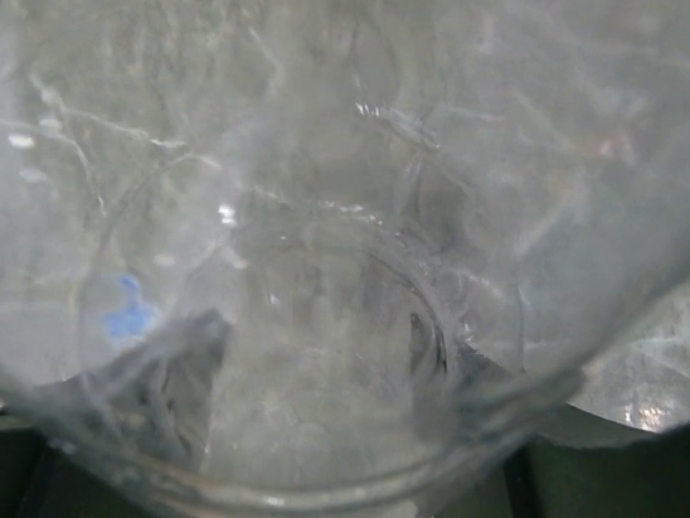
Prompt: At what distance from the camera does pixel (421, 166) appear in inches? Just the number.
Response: 11.2

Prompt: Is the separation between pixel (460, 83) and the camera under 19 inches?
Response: yes

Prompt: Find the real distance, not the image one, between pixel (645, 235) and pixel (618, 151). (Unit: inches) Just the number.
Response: 1.8

